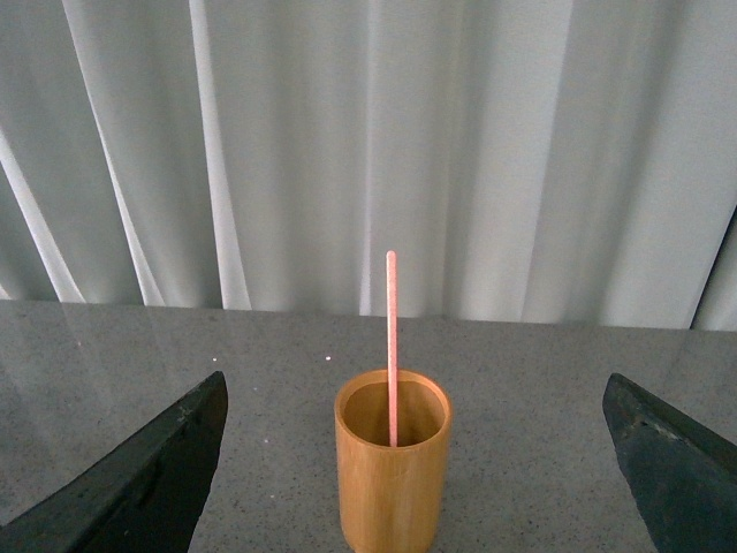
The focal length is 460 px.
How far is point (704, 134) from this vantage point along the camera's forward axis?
49.3cm

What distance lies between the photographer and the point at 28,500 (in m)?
0.40

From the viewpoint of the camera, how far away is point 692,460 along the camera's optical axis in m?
0.07

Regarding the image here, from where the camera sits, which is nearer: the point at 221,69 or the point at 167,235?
the point at 221,69

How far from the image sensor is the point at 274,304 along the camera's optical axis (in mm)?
664

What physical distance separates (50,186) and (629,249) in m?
0.75

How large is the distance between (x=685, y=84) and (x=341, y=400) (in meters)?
0.48

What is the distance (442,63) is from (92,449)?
0.53m

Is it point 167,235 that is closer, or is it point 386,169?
point 386,169

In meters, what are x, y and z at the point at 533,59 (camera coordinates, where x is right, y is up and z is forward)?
(0.167, 0.227, 0.463)

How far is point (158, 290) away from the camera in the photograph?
66.4cm

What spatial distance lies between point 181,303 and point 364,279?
280mm

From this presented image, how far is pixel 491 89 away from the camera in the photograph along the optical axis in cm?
48.9

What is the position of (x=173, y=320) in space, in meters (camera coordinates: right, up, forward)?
(-0.275, -0.054, 0.641)

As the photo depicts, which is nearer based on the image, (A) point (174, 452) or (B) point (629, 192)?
(A) point (174, 452)

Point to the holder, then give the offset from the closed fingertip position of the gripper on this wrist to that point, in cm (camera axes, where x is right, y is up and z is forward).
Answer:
[392,472], offset (0.7, -10.0, 19.3)

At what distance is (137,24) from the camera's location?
0.49 metres

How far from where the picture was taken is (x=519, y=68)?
47.0 centimetres
